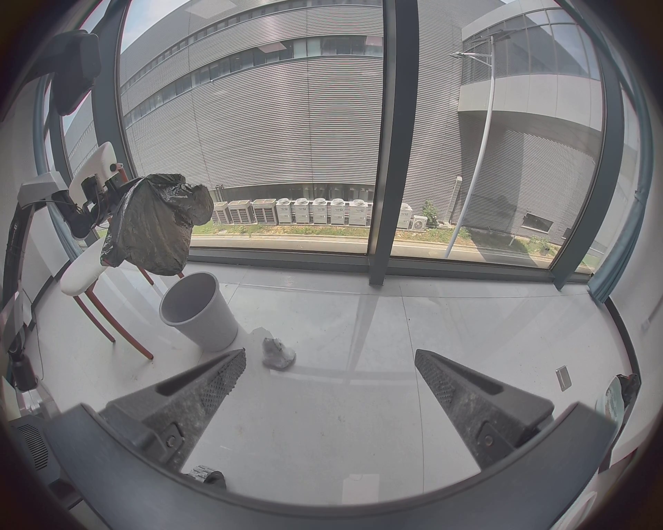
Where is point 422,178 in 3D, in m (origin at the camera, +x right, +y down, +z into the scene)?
(0.344, -0.330, 0.591)

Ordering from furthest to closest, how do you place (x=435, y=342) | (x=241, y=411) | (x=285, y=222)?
(x=285, y=222) → (x=435, y=342) → (x=241, y=411)

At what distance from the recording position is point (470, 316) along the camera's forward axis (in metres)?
0.648

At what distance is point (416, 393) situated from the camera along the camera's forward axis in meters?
0.459

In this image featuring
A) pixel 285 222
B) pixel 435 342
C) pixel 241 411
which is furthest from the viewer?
pixel 285 222

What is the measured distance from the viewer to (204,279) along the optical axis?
526 millimetres

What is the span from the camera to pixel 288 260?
87.5cm

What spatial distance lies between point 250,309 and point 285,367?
30.1 centimetres

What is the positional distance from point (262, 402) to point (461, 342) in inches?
29.03

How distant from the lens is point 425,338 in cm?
60.0

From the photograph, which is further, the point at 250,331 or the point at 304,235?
the point at 304,235

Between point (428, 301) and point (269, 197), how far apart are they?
84.2 centimetres

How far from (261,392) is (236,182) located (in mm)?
828

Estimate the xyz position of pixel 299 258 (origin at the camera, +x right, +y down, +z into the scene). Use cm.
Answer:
(-15.7, -3.7, 87.6)

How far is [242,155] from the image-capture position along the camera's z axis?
0.618 metres

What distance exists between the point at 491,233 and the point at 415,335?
26.90 inches

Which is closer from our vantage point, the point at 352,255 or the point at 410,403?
the point at 410,403

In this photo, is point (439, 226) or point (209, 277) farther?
point (439, 226)

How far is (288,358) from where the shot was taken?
1.765 feet

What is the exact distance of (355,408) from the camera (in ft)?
1.451

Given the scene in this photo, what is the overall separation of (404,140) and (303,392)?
0.773 meters

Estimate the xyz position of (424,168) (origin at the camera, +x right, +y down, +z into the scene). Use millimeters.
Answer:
(341, -358, 563)

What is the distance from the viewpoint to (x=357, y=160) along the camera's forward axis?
0.614m
